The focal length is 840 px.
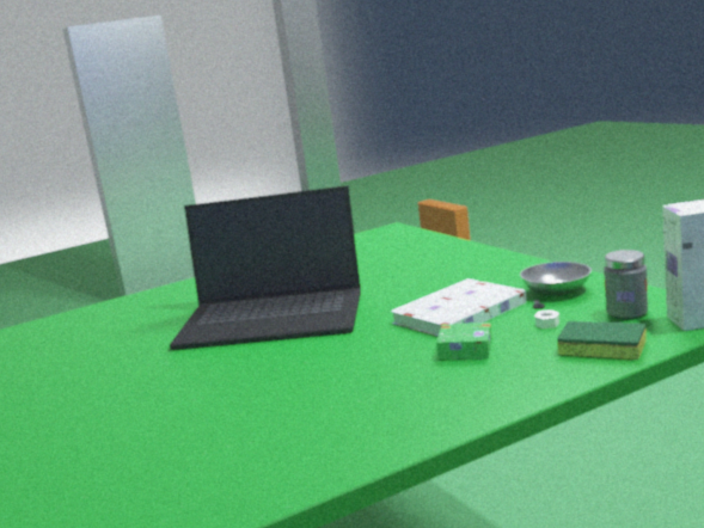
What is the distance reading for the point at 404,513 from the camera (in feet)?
6.434

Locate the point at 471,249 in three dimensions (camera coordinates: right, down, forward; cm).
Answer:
(25.3, -3.2, 179.2)

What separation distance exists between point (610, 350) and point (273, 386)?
0.479 meters

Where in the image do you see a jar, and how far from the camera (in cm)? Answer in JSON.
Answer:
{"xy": [625, 284], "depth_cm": 128.0}

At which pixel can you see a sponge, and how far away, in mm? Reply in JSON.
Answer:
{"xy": [601, 339], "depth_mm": 1173}

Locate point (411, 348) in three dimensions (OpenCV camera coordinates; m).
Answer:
(0.092, 0.130, 1.303)

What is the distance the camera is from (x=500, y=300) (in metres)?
1.394

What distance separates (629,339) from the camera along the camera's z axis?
1.161m

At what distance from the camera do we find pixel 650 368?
1136 mm

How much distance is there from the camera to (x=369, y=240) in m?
1.977

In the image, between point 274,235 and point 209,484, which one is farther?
point 274,235

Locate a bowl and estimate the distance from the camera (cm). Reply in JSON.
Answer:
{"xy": [556, 275], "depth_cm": 150.7}

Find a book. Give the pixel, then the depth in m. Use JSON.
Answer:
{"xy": [458, 306], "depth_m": 1.393}

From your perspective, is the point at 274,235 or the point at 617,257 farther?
the point at 274,235

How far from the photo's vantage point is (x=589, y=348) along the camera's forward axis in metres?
1.181

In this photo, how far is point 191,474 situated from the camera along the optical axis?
1.008 m

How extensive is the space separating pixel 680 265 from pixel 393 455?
521 millimetres

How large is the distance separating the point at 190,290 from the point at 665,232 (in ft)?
3.160

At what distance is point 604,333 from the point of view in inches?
46.93

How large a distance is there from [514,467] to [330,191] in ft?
3.062
